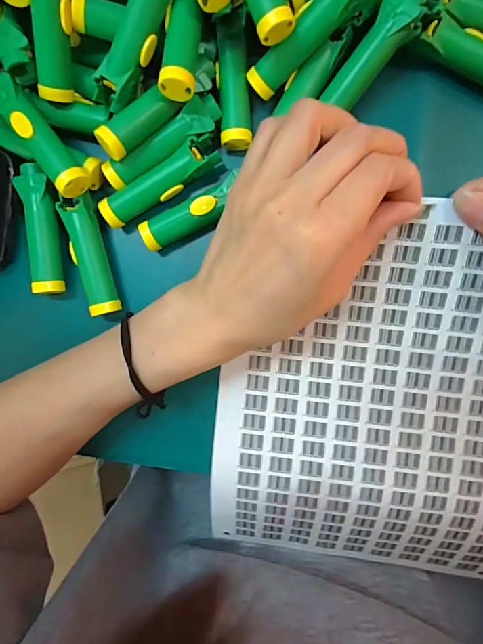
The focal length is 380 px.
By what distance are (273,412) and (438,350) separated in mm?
109

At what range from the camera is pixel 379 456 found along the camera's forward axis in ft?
0.802

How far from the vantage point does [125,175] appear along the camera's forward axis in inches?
9.21

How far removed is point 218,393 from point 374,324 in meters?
0.108

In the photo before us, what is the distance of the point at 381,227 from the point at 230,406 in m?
0.142

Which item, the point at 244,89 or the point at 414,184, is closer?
the point at 414,184

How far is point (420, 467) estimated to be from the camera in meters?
0.242

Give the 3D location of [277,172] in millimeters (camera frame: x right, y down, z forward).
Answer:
(16, -67, 170)

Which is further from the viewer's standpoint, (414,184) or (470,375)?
(470,375)

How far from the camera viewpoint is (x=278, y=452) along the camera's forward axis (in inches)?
9.84

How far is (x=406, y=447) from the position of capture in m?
0.242

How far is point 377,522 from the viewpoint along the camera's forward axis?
0.841ft

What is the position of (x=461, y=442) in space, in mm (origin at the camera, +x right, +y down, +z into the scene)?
(137, 75, 238)

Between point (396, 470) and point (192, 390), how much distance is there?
0.139 meters

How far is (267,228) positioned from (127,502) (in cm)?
27.7

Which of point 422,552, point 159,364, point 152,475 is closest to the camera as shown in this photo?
point 159,364

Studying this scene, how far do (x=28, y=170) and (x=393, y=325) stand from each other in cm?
24.3

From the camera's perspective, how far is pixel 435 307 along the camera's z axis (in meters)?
0.225

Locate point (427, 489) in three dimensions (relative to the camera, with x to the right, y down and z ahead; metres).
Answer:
(0.117, 0.106, 0.243)

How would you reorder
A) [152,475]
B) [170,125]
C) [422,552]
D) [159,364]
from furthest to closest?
[152,475] → [422,552] → [170,125] → [159,364]

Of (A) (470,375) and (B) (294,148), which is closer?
(B) (294,148)

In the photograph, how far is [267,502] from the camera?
26.0cm

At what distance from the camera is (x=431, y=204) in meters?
0.203
